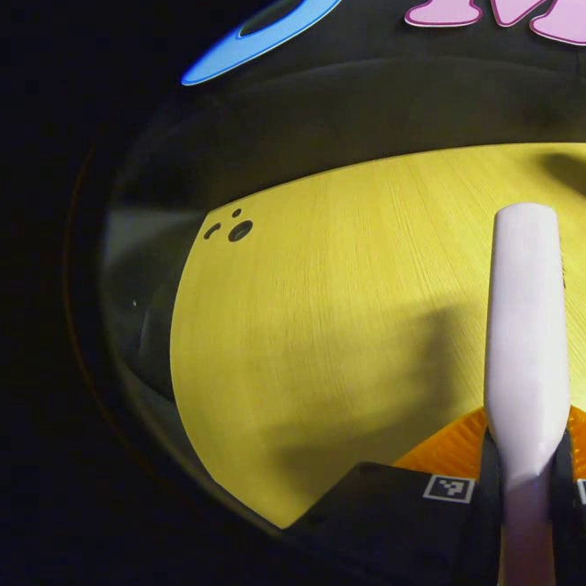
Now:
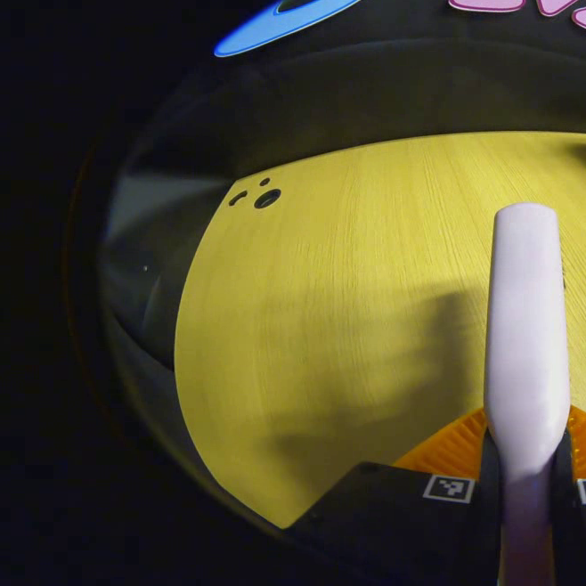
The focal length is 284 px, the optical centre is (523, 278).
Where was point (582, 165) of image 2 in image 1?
[546, 176]
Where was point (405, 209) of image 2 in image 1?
[374, 234]
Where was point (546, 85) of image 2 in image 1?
[506, 97]
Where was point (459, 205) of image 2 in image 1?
[426, 226]
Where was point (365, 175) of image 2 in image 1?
[334, 201]
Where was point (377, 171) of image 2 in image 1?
[345, 196]
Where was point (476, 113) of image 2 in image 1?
[439, 130]
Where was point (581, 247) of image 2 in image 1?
hidden
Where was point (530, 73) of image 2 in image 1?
[489, 86]
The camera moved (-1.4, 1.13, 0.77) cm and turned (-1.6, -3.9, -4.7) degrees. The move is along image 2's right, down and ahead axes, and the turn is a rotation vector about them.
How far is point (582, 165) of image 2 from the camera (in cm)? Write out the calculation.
Same point in image 1: (546, 176)
Lens distortion: too large to triangulate
Depth ≈ 48.1 cm
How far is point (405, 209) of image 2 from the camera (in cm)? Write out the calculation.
Same point in image 1: (374, 234)
Lens distortion: too large to triangulate
Depth ≈ 33.7 cm
